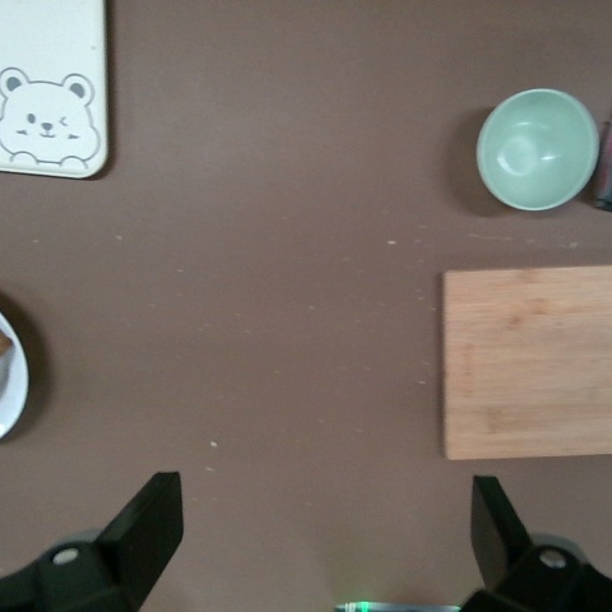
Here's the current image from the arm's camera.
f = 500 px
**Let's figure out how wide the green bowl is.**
11.9 cm

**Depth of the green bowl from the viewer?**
53.3 cm

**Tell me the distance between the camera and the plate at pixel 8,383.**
59.4 cm

